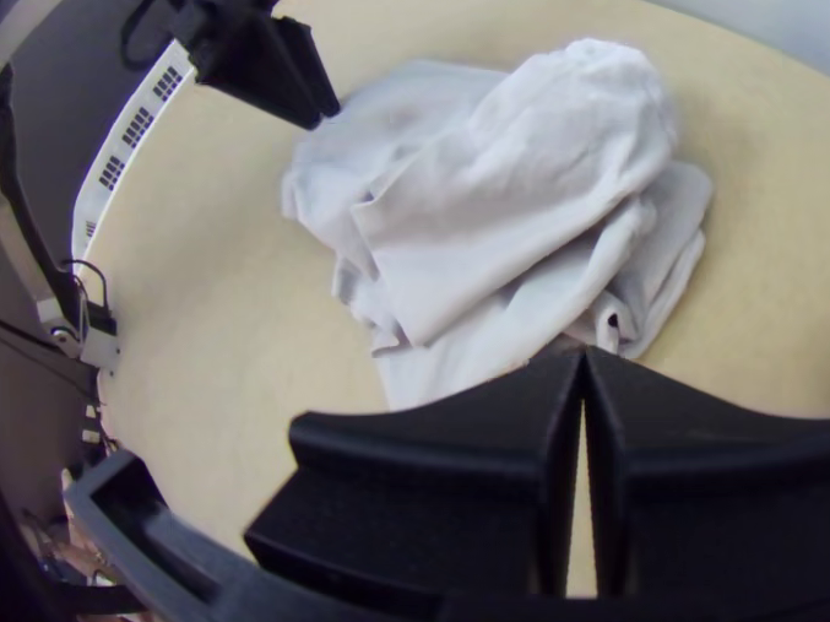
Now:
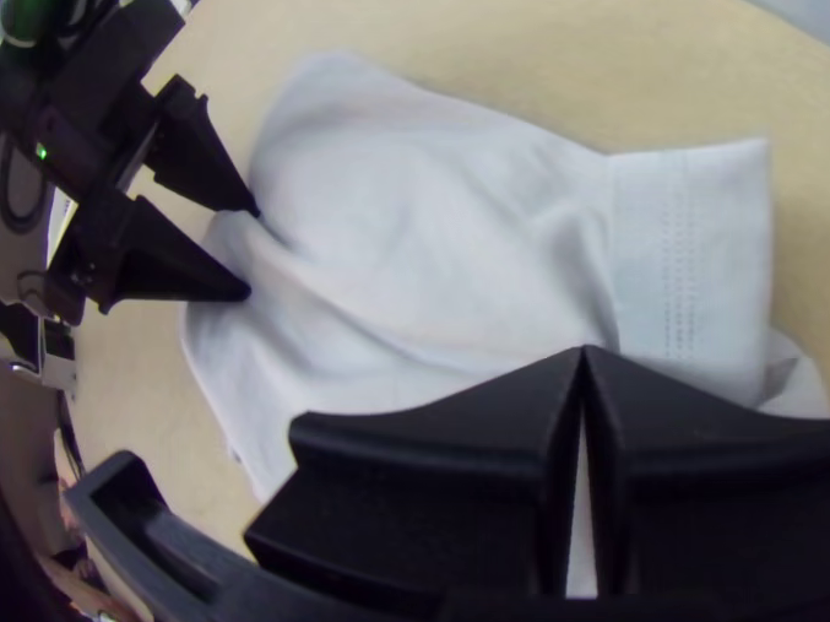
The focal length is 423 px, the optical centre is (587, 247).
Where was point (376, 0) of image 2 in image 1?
[418, 24]
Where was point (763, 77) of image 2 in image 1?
[673, 49]
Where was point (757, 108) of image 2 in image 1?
[670, 65]
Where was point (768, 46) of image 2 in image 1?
[677, 31]
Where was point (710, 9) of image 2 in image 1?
[640, 15]
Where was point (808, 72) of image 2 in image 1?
[703, 43]
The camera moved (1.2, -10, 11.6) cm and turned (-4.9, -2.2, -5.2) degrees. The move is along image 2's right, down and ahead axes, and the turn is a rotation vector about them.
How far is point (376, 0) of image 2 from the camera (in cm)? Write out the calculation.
Match in image 1: (418, 24)
Lens distortion: too large to triangulate
Depth by eye ~ 23.3 cm
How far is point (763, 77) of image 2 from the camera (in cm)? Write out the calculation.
Match in image 1: (673, 49)
Lens distortion: too large to triangulate
Depth by eye ~ 18.7 cm
